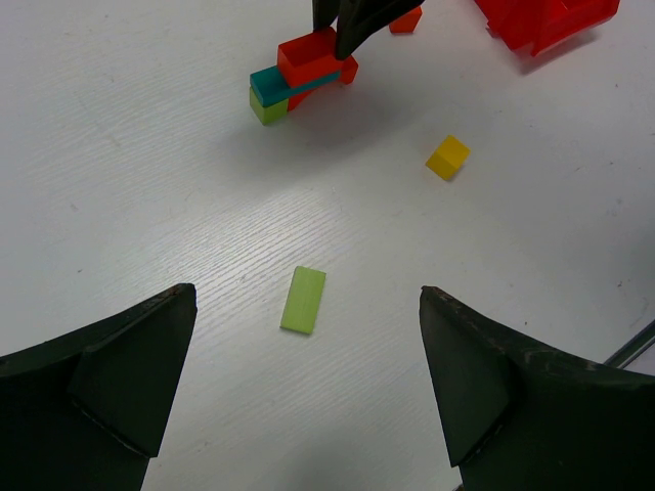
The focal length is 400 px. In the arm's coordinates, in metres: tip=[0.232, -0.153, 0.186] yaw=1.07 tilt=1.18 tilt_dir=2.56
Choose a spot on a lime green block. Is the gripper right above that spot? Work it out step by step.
Lime green block: at (301, 309)
Spot straight below the gripper: (272, 333)
Offset right in the image ≈ 0.021 m
Offset up in the image ≈ 0.018 m
Image right, in the arm's axes = (cos(yaw), sin(yaw)) = (cos(1.07), sin(1.07)) = (0.480, 0.877)
Image up, in the arm's axes = (-sin(yaw), cos(yaw)) = (-0.877, 0.480)
Move = offset right × image right + offset up × image up = 0.021 × (0.480, 0.877) + 0.018 × (-0.877, 0.480) = (-0.006, 0.027) m
New position = tip + move = (0.232, -0.153) + (-0.006, 0.027) = (0.226, -0.126) m
Distance to move = √((-0.006)² + 0.027²) = 0.028 m
Lined up (within 0.02 m)? 0.028 ≥ 0.02, so no
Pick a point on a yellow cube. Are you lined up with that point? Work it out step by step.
Yellow cube: at (451, 153)
Spot straight below the gripper: (272, 333)
Offset right in the image ≈ 0.149 m
Offset up in the image ≈ 0.156 m
Image right, in the arm's axes = (cos(yaw), sin(yaw)) = (cos(1.07), sin(1.07)) = (0.480, 0.877)
Image up, in the arm's axes = (-sin(yaw), cos(yaw)) = (-0.877, 0.480)
Move = offset right × image right + offset up × image up = 0.149 × (0.480, 0.877) + 0.156 × (-0.877, 0.480) = (-0.065, 0.206) m
New position = tip + move = (0.232, -0.153) + (-0.065, 0.206) = (0.167, 0.053) m
Distance to move = √((-0.065)² + 0.206²) = 0.216 m
Lined up (within 0.02 m)? 0.216 ≥ 0.02, so no
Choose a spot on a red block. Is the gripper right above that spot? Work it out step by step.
Red block: at (305, 58)
Spot straight below the gripper: (272, 333)
Offset right in the image ≈ 0.013 m
Offset up in the image ≈ 0.207 m
Image right, in the arm's axes = (cos(yaw), sin(yaw)) = (cos(1.07), sin(1.07)) = (0.480, 0.877)
Image up, in the arm's axes = (-sin(yaw), cos(yaw)) = (-0.877, 0.480)
Move = offset right × image right + offset up × image up = 0.013 × (0.480, 0.877) + 0.207 × (-0.877, 0.480) = (-0.175, 0.111) m
New position = tip + move = (0.232, -0.153) + (-0.175, 0.111) = (0.057, -0.042) m
Distance to move = √((-0.175)² + 0.111²) = 0.207 m
Lined up (within 0.02 m)? 0.207 ≥ 0.02, so no
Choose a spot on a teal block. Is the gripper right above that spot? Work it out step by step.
Teal block: at (271, 89)
Spot straight below the gripper: (272, 333)
Offset right in the image ≈ -0.011 m
Offset up in the image ≈ 0.193 m
Image right, in the arm's axes = (cos(yaw), sin(yaw)) = (cos(1.07), sin(1.07)) = (0.480, 0.877)
Image up, in the arm's axes = (-sin(yaw), cos(yaw)) = (-0.877, 0.480)
Move = offset right × image right + offset up × image up = -0.011 × (0.480, 0.877) + 0.193 × (-0.877, 0.480) = (-0.175, 0.083) m
New position = tip + move = (0.232, -0.153) + (-0.175, 0.083) = (0.057, -0.070) m
Distance to move = √((-0.175)² + 0.083²) = 0.194 m
Lined up (within 0.02 m)? 0.194 ≥ 0.02, so no
